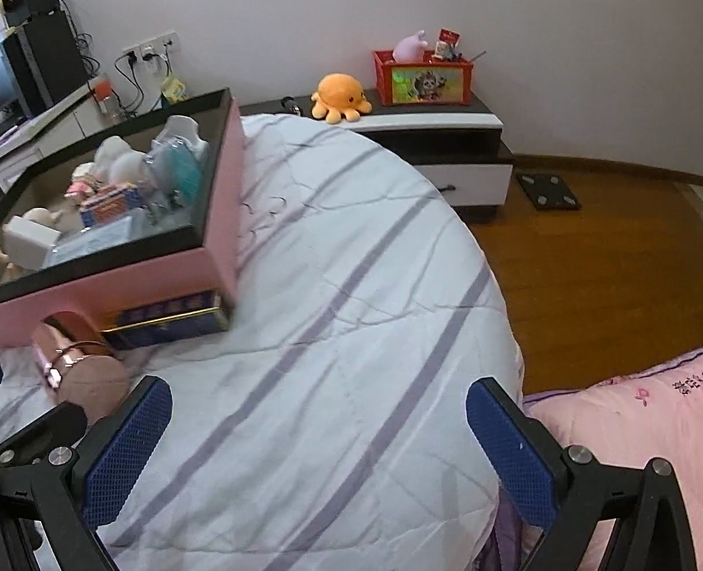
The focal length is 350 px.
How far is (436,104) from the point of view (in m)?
1.089

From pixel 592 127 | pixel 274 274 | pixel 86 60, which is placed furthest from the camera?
pixel 592 127

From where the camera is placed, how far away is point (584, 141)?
1406 mm

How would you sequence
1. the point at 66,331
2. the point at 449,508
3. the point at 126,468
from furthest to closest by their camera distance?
the point at 66,331, the point at 449,508, the point at 126,468

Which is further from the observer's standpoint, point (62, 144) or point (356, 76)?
point (356, 76)

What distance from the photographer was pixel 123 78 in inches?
40.75

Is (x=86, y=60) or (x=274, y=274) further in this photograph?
(x=86, y=60)

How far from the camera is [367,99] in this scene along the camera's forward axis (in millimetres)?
1137

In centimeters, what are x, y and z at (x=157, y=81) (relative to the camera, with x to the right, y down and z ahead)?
(-75.7, -82.3, 108.4)

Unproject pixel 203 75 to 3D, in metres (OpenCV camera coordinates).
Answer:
(-0.563, -0.827, 1.120)

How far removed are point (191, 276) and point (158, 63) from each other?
1.387 meters

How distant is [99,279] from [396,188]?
203mm

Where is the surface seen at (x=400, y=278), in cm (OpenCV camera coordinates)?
(2.7, -0.4, 19.4)

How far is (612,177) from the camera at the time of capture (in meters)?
1.498

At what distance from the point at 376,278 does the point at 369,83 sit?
1296 mm

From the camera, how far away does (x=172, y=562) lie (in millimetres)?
99

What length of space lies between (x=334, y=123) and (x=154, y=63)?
799mm

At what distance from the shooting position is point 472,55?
44.75 inches

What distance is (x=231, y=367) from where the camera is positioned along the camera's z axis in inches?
6.46

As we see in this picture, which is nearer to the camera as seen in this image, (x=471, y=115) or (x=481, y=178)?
(x=471, y=115)

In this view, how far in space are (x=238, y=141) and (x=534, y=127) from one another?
5.156 ft

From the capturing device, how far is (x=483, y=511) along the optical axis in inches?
4.52

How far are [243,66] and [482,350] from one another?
54.13 inches
